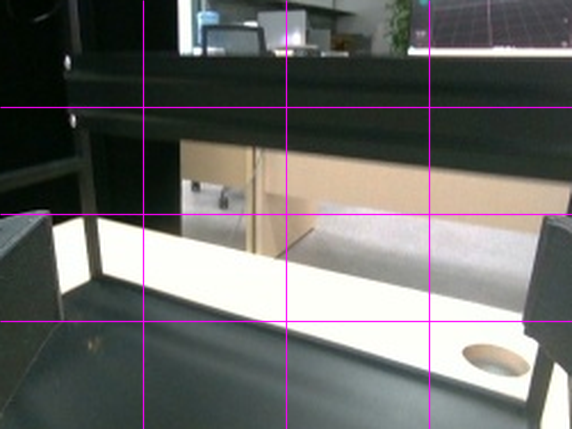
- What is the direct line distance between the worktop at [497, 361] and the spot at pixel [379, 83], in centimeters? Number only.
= 26.2
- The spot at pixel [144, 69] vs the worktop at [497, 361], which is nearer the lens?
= spot at pixel [144, 69]
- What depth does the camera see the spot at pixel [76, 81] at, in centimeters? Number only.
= 32.9
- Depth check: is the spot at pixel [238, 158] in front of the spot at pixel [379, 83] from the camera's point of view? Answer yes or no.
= No.
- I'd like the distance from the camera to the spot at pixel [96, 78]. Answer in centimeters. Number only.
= 32.0
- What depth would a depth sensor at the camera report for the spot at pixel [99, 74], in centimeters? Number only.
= 31.8
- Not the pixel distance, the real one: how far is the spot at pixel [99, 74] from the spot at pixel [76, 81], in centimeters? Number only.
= 2.3
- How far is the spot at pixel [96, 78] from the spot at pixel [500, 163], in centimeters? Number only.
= 24.9
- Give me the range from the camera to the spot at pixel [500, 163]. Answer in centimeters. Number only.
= 22.9
